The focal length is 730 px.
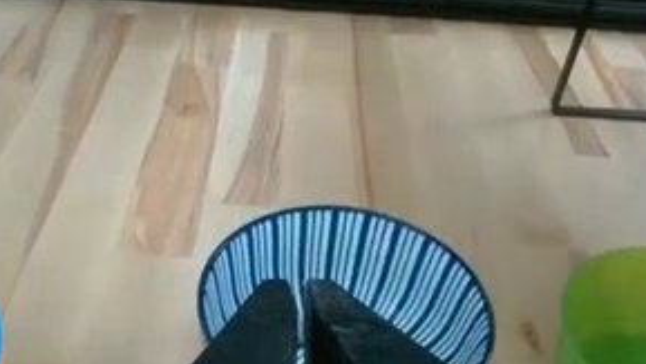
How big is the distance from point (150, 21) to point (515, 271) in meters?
0.376

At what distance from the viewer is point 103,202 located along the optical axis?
0.412 m

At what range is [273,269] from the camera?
1.074 ft

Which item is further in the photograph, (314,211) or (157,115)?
(157,115)

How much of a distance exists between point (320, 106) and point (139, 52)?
0.513 ft

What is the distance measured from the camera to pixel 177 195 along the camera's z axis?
426mm

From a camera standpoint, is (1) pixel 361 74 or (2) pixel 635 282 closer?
(2) pixel 635 282

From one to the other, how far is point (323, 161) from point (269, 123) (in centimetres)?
5.4

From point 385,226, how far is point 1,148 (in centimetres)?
26.0

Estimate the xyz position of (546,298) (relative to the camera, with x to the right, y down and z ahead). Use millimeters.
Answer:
(114, 60, 389)

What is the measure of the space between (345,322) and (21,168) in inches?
15.32

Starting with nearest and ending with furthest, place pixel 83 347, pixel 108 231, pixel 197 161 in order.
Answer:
pixel 83 347 < pixel 108 231 < pixel 197 161

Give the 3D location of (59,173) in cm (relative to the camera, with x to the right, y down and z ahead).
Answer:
(-16.2, -0.6, 43.1)

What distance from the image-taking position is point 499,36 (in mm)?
648

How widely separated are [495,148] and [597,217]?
83 mm

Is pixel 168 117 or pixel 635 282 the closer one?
pixel 635 282

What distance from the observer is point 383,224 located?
335 millimetres

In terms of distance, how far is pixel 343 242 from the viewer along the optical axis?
1.103ft

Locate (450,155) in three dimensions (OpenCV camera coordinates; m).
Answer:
(0.082, -0.017, 0.490)

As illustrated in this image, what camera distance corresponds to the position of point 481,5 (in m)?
0.670

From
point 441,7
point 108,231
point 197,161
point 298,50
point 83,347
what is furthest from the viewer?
point 441,7

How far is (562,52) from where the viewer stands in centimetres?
63.4

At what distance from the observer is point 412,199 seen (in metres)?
0.446
